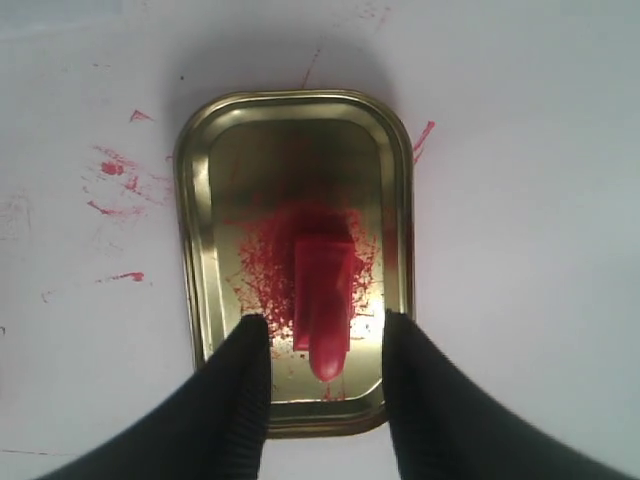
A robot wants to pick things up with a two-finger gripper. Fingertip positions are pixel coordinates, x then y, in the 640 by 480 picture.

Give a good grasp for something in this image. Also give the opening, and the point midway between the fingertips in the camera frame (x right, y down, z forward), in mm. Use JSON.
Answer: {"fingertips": [[269, 299], [376, 301]], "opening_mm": 38, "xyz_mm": [2, 30, 176]}

